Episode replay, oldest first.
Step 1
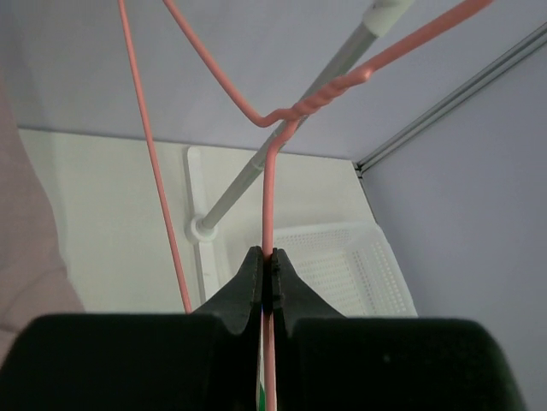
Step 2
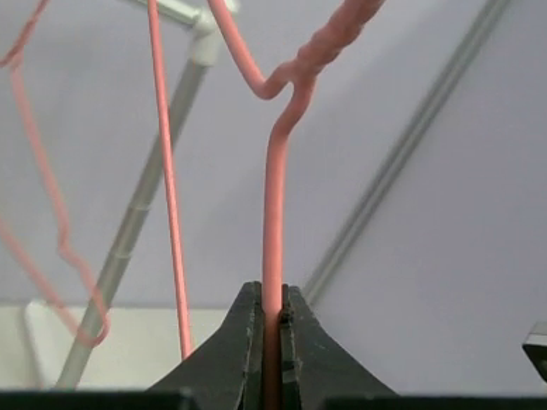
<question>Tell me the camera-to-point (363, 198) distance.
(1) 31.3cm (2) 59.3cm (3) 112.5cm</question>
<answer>3</answer>
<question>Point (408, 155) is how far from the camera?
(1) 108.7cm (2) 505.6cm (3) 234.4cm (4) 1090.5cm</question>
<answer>1</answer>
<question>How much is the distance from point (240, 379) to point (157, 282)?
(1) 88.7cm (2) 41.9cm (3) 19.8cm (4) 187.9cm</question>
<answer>1</answer>
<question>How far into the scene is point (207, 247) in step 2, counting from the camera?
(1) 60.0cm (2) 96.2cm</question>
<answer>2</answer>
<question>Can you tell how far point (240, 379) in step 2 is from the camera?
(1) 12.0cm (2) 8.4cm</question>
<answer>2</answer>
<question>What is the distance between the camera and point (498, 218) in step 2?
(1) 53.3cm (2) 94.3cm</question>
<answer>2</answer>
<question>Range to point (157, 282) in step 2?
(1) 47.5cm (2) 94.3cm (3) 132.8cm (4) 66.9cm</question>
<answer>2</answer>
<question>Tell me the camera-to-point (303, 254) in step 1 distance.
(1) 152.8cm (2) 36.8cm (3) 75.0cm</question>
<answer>3</answer>
